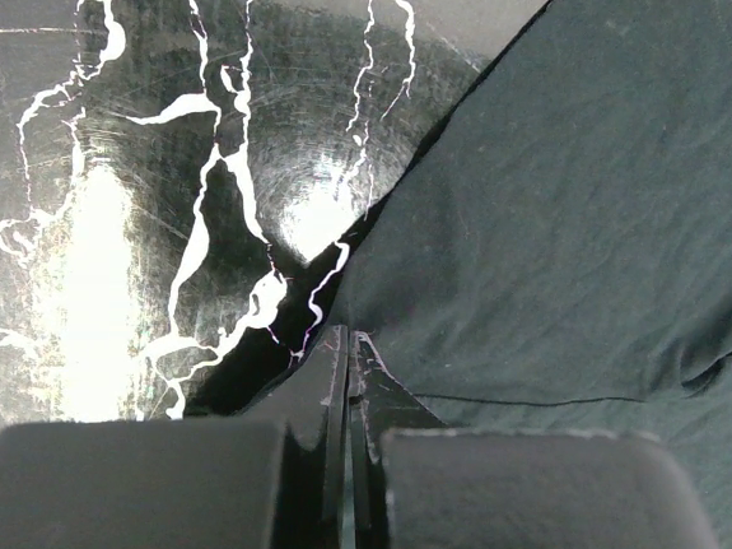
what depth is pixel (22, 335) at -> Estimated at 142 millimeters.
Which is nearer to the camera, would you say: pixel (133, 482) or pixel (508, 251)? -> That would be pixel (133, 482).
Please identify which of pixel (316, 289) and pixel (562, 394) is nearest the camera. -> That's pixel (316, 289).
